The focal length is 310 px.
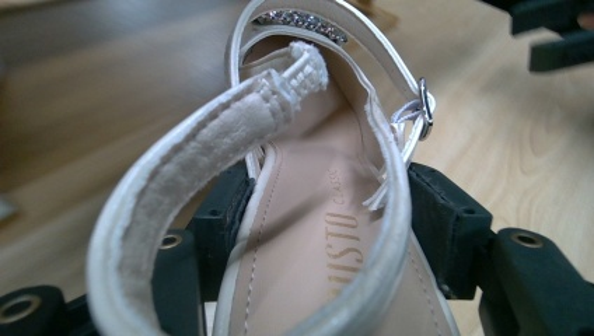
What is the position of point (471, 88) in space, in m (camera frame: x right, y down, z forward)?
(0.160, -0.073, 0.278)

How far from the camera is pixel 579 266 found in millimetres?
175

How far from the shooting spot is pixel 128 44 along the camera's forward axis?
241mm

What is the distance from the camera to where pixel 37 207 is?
0.15 meters

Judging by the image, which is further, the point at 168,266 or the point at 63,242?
the point at 63,242

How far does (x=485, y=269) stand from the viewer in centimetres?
6.9

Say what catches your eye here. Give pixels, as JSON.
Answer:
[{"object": "shoe", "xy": [329, 231]}]

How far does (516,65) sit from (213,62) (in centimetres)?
30.8

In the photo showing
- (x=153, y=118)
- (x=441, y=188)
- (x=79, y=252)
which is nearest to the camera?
(x=441, y=188)

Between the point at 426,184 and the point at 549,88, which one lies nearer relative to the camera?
the point at 426,184

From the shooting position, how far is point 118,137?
7.24 inches

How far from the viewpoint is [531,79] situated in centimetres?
30.4

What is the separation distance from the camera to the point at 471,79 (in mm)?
289

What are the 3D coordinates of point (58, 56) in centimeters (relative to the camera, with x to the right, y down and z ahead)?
(-17.5, -8.2, 22.0)

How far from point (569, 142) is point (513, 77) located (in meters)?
0.09

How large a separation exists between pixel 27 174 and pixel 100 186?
38 millimetres

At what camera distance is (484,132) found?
0.24 metres

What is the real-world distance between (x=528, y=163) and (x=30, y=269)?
0.31m
